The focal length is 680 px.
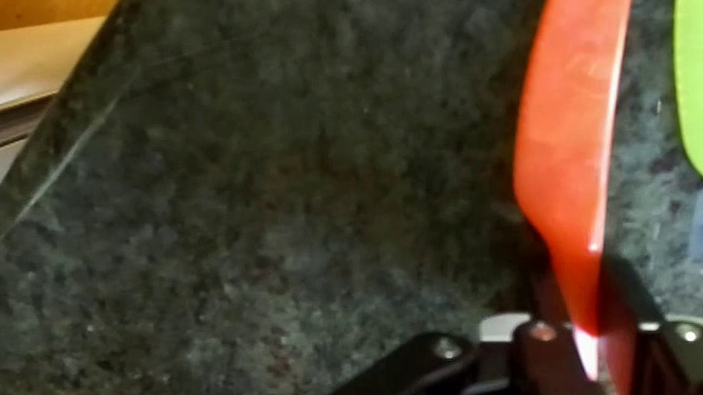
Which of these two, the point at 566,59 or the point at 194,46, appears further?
the point at 194,46

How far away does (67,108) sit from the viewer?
0.597ft

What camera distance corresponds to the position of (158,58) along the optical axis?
0.170m

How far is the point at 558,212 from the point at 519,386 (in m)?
0.054

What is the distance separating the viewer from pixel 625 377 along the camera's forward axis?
0.131m

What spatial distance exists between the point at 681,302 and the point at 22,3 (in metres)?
1.252

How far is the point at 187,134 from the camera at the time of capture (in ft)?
0.573

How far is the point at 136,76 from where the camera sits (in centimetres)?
17.3

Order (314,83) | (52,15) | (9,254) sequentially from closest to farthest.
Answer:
1. (314,83)
2. (9,254)
3. (52,15)

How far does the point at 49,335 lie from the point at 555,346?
0.149 metres

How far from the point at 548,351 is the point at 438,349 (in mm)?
20

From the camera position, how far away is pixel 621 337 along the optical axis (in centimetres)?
13.4

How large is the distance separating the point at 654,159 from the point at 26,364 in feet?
0.598

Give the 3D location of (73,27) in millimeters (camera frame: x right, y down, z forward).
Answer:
(-213, -132, 576)

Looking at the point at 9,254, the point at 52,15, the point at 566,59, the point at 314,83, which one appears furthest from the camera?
the point at 52,15

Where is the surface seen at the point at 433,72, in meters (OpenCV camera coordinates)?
(0.019, -0.029, 0.156)

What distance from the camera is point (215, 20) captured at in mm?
164

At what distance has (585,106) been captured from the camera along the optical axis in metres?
0.142

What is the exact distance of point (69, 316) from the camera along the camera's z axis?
200mm

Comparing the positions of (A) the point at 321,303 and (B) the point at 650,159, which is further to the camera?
(A) the point at 321,303

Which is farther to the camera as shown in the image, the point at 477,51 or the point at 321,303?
the point at 321,303

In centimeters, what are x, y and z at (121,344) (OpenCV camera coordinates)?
(-6.4, 4.2, 20.0)

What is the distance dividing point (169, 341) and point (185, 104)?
2.68 inches
